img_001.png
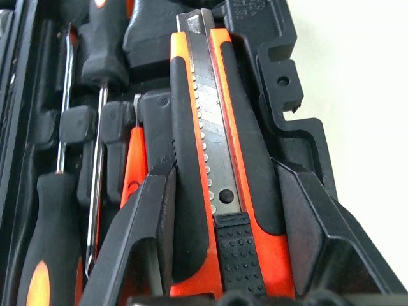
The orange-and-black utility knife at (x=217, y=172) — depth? 90 millimetres
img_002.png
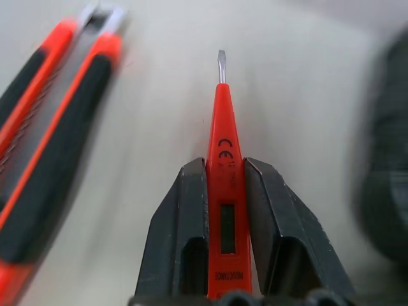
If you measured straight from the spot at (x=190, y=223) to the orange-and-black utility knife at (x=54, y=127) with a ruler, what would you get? 72 millimetres
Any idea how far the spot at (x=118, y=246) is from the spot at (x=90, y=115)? 56 millimetres
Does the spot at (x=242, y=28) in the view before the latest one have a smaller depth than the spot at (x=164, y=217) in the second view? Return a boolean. false
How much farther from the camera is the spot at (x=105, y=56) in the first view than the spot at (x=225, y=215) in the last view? 48 millimetres
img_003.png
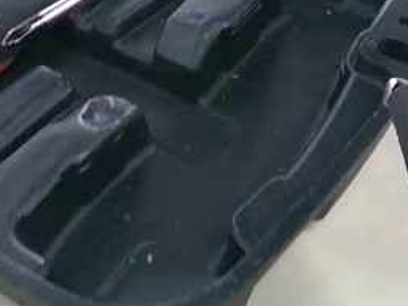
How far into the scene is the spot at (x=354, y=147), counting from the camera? 153 millimetres
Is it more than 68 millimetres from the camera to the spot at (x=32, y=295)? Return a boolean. true
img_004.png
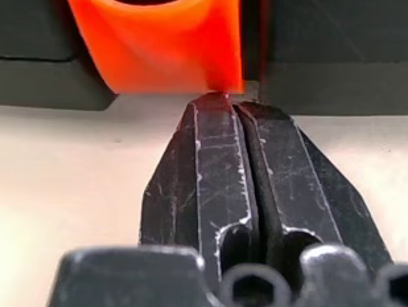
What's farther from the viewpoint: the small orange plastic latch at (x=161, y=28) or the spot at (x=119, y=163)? the spot at (x=119, y=163)
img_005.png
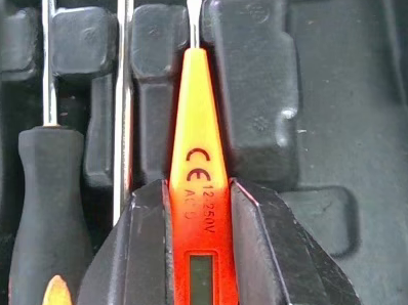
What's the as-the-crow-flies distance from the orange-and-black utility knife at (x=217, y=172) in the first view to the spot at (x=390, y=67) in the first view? 116 millimetres
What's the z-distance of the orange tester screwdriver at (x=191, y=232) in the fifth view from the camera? 95 millimetres
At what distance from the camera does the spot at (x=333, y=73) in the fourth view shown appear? 89 millimetres
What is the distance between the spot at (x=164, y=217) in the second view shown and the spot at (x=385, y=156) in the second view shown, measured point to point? 97 millimetres
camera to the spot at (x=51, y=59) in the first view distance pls 150 millimetres
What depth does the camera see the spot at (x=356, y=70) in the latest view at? 123 millimetres
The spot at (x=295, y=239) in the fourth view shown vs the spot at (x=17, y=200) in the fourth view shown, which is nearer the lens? the spot at (x=295, y=239) in the fourth view shown
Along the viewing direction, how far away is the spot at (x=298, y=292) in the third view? 158 millimetres
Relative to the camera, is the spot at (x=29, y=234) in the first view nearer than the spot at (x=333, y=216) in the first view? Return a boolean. false
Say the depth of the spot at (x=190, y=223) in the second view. 62 millimetres
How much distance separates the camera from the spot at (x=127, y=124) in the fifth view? 108 millimetres
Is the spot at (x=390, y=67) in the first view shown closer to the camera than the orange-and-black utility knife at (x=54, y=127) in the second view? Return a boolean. false
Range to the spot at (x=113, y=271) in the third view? 150 millimetres
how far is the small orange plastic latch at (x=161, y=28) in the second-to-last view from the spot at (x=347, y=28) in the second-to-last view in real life 29 millimetres
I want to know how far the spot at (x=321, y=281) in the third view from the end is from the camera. 160 millimetres
